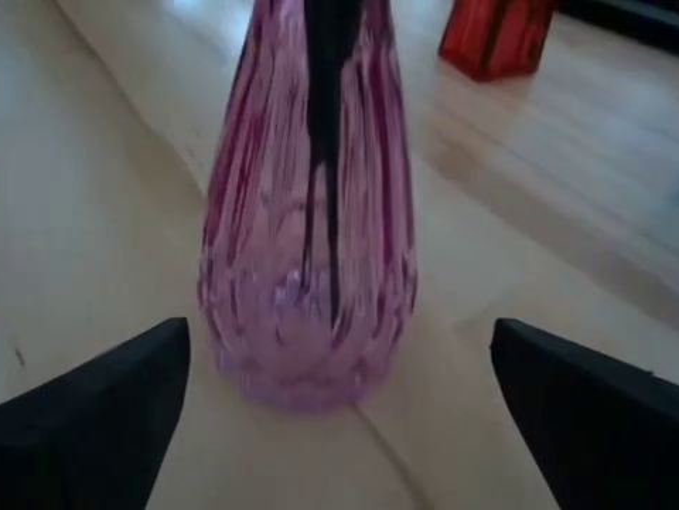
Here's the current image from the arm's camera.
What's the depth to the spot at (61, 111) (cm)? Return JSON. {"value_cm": 25.2}
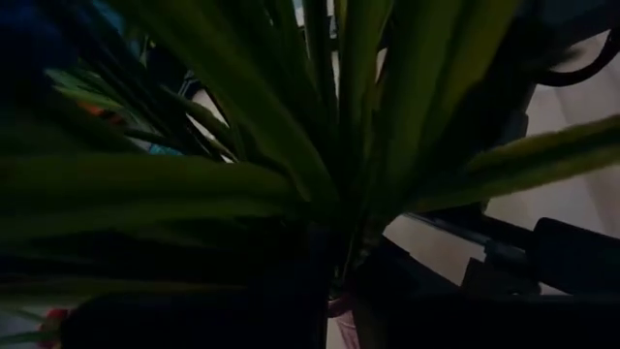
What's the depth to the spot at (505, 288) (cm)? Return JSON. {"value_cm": 14.7}
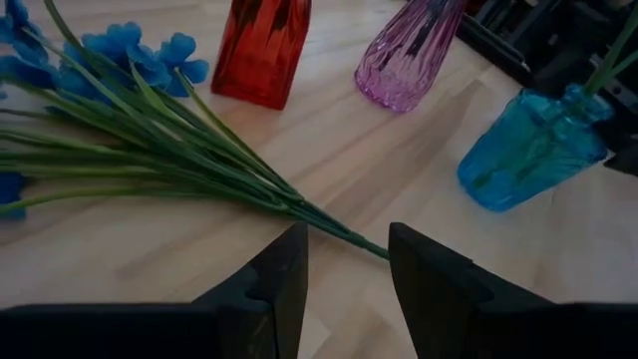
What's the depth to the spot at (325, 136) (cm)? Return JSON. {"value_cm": 23.7}
